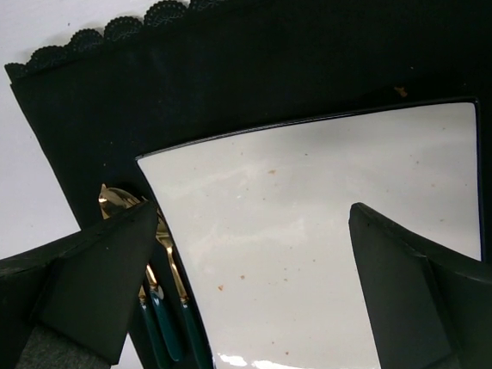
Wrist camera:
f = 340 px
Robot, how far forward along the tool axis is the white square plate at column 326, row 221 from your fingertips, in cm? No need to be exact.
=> 4 cm
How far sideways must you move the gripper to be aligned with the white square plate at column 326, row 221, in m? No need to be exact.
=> 0.05 m right
